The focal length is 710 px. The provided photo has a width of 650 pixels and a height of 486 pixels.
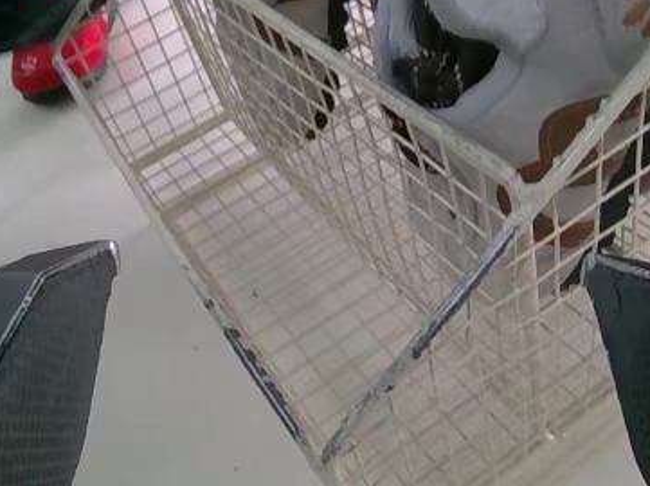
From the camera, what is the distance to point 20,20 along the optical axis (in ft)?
0.991

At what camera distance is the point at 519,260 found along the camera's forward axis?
0.167 metres

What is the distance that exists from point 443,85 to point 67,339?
0.379 ft

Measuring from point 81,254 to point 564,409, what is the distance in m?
0.210

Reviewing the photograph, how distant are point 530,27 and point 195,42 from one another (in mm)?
260

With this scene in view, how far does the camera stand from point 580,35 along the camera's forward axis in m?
0.146

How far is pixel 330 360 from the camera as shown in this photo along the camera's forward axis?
309 mm

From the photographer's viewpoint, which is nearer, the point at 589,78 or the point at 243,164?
the point at 589,78

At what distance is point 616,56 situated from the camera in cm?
15.0

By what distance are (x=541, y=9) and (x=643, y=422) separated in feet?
0.289

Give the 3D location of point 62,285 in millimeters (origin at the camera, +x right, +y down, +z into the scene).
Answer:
(-30, 5, 81)

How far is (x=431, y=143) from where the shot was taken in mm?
174

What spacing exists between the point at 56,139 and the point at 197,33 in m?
0.178

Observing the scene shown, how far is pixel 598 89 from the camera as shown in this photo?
0.153 m

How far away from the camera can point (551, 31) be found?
14.5 centimetres

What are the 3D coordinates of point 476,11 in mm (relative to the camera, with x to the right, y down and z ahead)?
(30, -46, 140)

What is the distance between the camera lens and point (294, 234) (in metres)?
0.368

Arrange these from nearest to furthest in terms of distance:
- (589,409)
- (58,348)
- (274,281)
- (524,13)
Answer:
(58,348), (524,13), (589,409), (274,281)

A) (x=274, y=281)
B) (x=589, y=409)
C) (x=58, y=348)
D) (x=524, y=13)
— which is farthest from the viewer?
(x=274, y=281)

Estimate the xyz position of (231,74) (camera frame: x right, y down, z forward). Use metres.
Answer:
(-0.049, -0.087, 0.365)

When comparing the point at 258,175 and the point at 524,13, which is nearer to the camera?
the point at 524,13

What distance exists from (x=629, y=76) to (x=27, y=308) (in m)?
0.122

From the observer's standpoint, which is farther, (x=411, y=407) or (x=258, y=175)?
(x=258, y=175)
